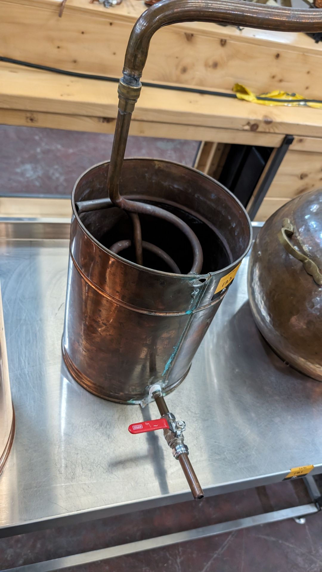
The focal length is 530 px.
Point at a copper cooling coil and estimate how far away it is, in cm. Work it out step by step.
Position in the image: (137, 232)
Endpoints: (77, 202), (203, 259)
Size in pixels = √((203 − 77)² + (259 − 202)²) = 138 px
Physical size ≈ 24.0 cm
Distance = focal length × physical size ÷ size in pixels = 530 × 24.0 ÷ 138 = 92.2 cm
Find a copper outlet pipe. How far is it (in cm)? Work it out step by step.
Position in the image: (182, 456)
Endpoints: (155, 393), (200, 498)
Size in pixels = √((200 − 155)² + (498 − 393)²) = 114 px
Physical size ≈ 18.5 cm
Distance = focal length × physical size ÷ size in pixels = 530 × 18.5 ÷ 114 = 86.0 cm
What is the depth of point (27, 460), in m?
0.911
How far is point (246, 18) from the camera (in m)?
0.641
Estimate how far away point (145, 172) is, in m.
0.986
